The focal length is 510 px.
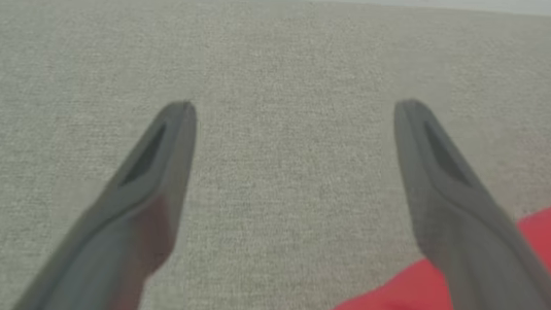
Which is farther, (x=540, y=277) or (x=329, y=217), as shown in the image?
(x=329, y=217)

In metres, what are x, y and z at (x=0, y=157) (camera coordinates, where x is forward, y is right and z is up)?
(0.273, -0.143, 0.000)

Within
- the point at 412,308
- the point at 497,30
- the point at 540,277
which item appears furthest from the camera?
the point at 497,30

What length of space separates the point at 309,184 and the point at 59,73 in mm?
184

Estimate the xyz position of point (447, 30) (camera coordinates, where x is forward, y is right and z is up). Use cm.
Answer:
(42.2, 15.1, 10.9)

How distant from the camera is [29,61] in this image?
0.342 m

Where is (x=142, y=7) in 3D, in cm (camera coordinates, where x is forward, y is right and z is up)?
(43.2, -11.6, 12.8)

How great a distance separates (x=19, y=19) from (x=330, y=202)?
295 millimetres

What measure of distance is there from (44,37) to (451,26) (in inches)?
13.13

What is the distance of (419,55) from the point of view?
15.02 inches

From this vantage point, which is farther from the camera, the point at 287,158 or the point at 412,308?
the point at 287,158

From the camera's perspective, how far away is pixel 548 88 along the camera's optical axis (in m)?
0.355

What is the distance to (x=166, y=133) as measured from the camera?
95mm

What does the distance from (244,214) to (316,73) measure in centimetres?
13.5

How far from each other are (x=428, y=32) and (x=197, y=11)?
202 millimetres

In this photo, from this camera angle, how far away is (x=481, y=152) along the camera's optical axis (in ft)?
0.972

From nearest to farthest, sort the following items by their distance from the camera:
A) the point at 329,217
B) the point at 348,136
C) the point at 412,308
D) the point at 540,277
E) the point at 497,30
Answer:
the point at 540,277, the point at 412,308, the point at 329,217, the point at 348,136, the point at 497,30

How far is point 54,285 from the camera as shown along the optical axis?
0.227 feet

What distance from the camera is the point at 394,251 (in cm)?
24.3

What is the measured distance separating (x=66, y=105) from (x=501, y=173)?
0.848ft

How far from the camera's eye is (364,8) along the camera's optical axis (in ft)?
1.473

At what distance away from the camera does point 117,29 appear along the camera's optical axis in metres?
0.389

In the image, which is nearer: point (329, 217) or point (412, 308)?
point (412, 308)
